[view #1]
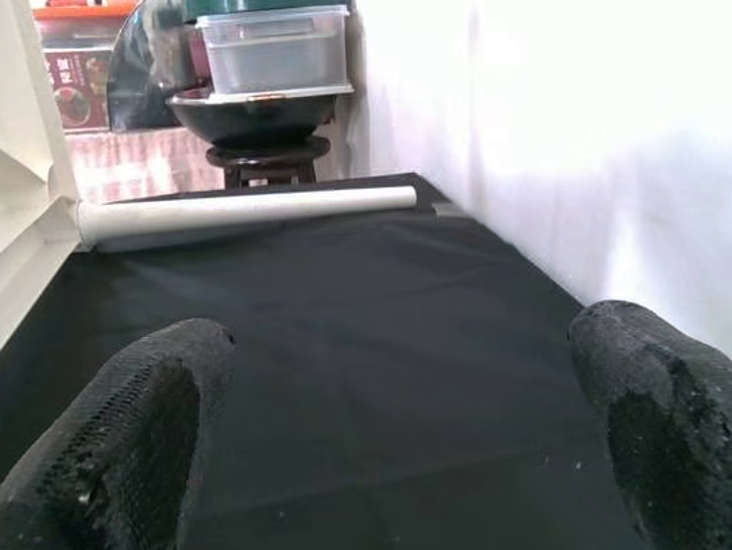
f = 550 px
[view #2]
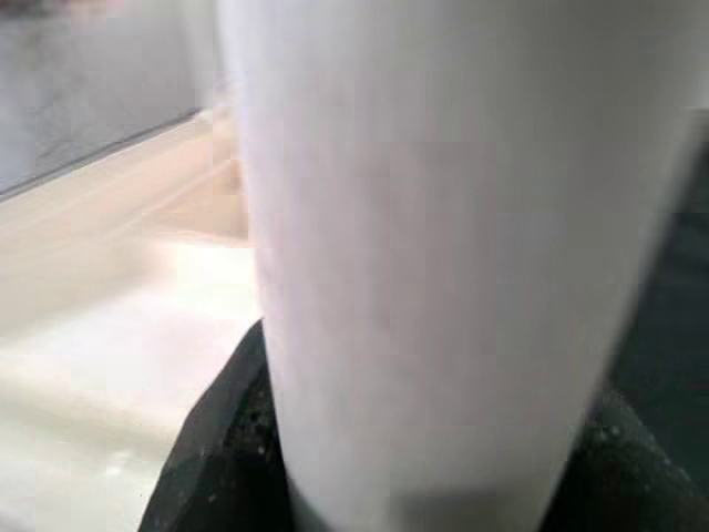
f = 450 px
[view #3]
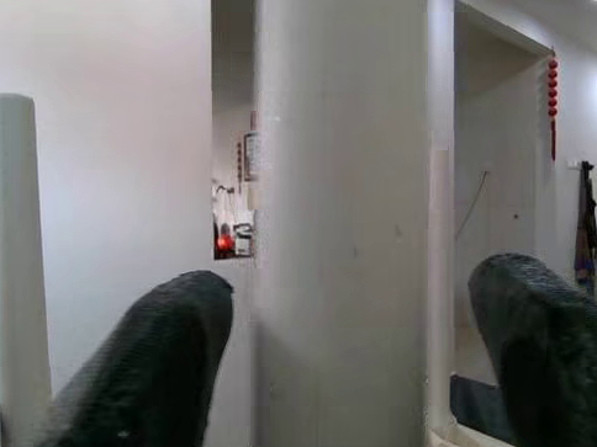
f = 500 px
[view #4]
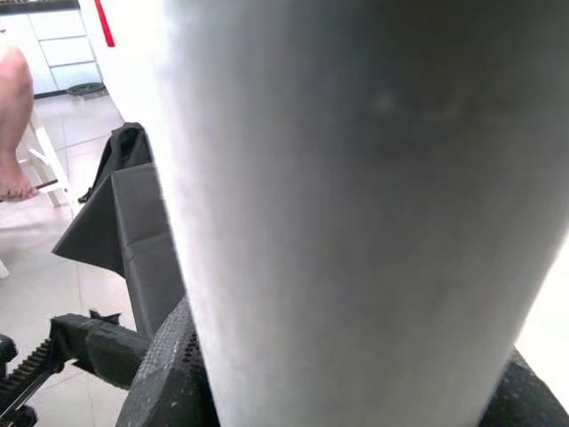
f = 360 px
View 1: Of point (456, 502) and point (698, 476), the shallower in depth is point (698, 476).
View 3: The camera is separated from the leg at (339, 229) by 8 cm.
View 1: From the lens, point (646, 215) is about 37 cm away.
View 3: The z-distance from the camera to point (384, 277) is 8 cm.
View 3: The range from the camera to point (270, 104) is 9 cm.
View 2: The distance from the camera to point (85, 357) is 20 cm.
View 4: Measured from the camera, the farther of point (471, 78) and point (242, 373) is point (242, 373).
